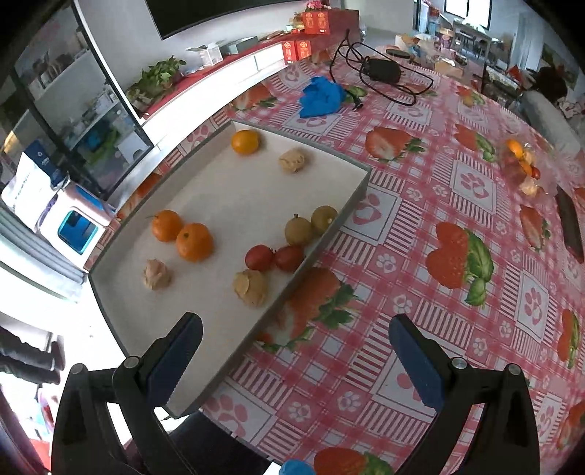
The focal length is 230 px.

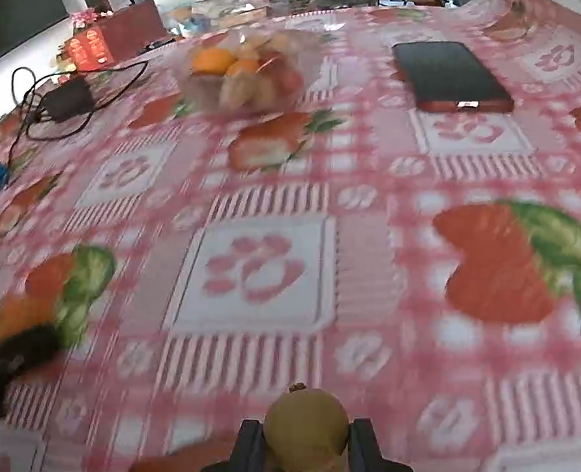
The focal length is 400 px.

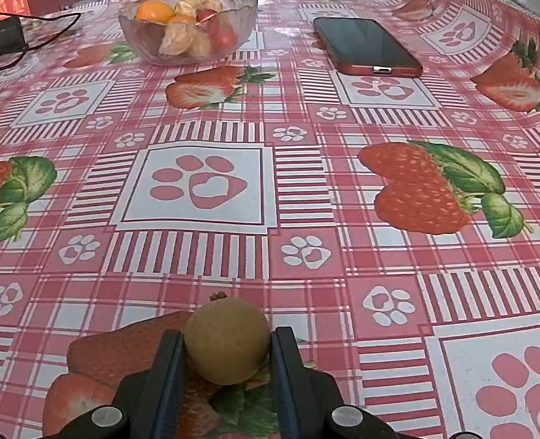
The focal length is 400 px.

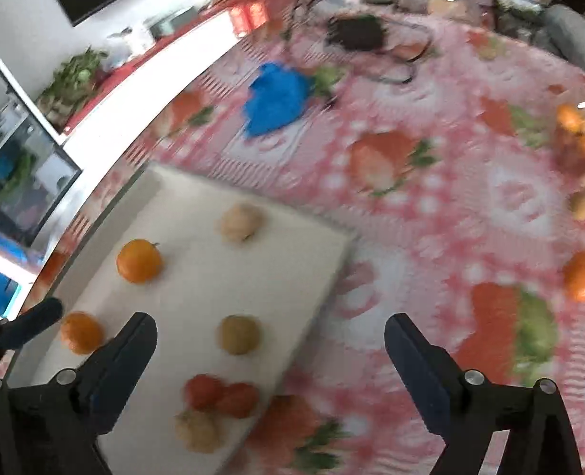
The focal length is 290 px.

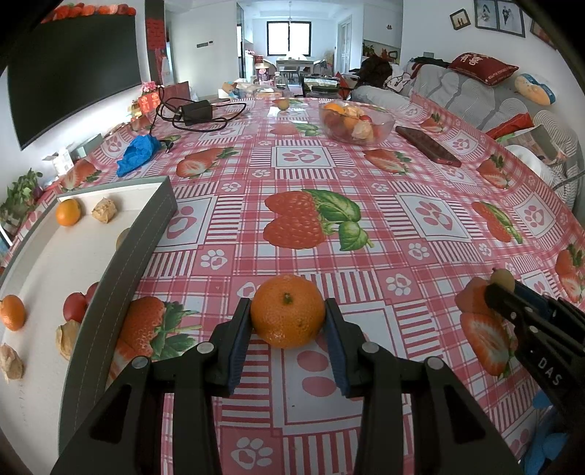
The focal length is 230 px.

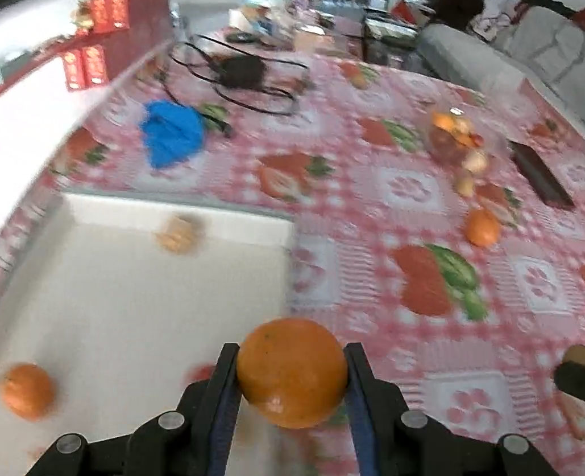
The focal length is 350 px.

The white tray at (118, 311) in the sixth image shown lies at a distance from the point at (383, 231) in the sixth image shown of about 23.0 cm.
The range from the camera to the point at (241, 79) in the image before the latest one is 96.5 cm.
